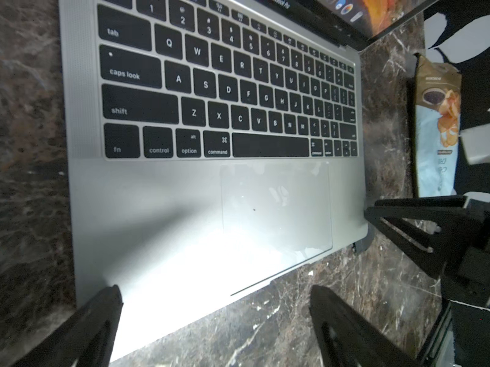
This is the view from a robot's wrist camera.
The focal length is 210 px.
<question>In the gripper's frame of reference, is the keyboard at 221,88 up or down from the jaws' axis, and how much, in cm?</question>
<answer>It's 7.5 centimeters up.</answer>
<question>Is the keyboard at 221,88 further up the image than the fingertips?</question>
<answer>Yes.</answer>
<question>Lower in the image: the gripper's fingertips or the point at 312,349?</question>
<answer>The point at 312,349 is lower in the image.</answer>
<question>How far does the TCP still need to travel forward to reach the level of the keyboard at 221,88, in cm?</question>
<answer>Roughly 9.2 centimeters ahead of the tips.</answer>
